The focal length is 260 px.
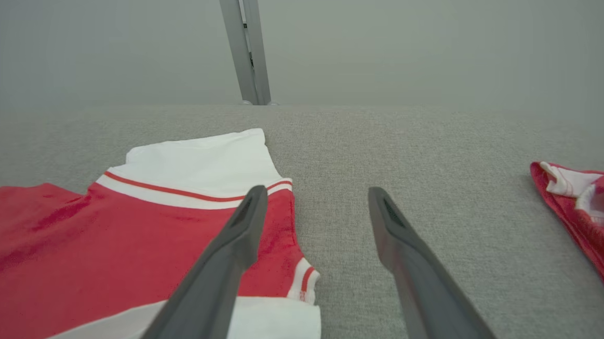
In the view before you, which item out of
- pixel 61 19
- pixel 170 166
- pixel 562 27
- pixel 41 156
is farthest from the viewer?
pixel 61 19

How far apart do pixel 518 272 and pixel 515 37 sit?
576 mm

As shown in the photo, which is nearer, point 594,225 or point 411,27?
point 594,225

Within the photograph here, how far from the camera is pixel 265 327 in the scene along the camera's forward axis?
0.398 feet

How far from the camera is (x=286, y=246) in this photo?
0.16 m

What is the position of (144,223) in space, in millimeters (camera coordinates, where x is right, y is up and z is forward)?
(-112, -38, 183)

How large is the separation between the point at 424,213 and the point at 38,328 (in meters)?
0.24

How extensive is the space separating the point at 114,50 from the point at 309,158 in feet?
2.12

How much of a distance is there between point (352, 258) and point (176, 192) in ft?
0.47

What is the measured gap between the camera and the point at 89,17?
0.57 m

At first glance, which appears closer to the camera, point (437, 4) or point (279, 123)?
point (279, 123)

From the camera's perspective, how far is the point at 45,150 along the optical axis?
0.29m

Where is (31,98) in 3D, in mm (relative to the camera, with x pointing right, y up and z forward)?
(-768, 204, 711)

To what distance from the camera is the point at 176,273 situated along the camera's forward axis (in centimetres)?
15.3

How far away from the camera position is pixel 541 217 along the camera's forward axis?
18.0 cm

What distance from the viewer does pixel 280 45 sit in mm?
573

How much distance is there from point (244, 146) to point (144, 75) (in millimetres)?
556

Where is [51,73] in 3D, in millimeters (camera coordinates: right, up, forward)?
(-654, 251, 659)

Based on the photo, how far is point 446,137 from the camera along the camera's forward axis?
10.54 inches

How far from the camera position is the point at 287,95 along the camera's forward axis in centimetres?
64.5

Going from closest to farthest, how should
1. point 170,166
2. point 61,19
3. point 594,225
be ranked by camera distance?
point 594,225
point 170,166
point 61,19

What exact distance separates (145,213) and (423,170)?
228 millimetres

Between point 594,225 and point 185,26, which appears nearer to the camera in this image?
point 594,225
